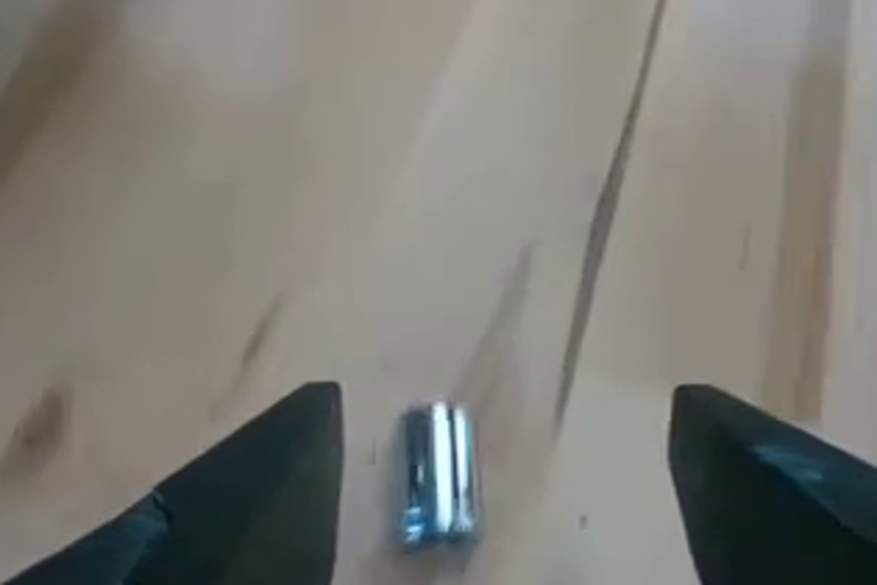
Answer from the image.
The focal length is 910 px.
(1) How far should the jaws open to grab the small silver socket at (x=435, y=480)? Use m.
Solution: ~0.012 meters.
(2) how big is the small silver socket at (x=435, y=480) lengthwise
Use m.
Solution: ~0.023 meters.
